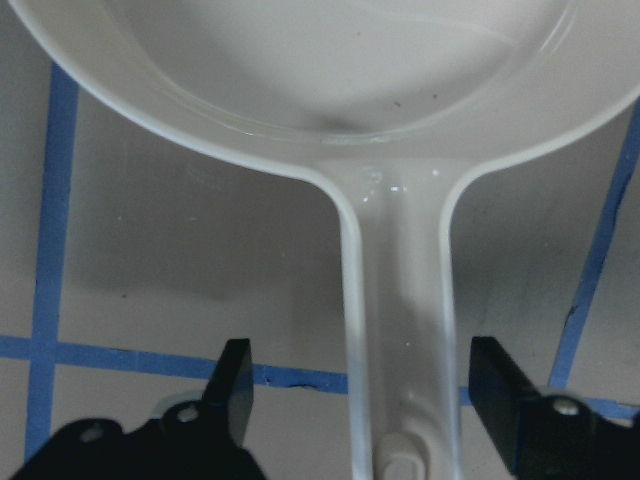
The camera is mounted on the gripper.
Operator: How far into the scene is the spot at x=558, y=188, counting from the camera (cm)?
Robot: 20.9 cm.
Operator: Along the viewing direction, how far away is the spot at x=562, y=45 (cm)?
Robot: 18.2 cm.
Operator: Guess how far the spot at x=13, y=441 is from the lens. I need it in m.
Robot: 0.197 m.
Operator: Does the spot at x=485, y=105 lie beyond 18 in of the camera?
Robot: No.
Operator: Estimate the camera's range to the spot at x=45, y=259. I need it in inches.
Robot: 7.2 in.
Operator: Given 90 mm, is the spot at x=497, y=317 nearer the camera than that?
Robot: No.
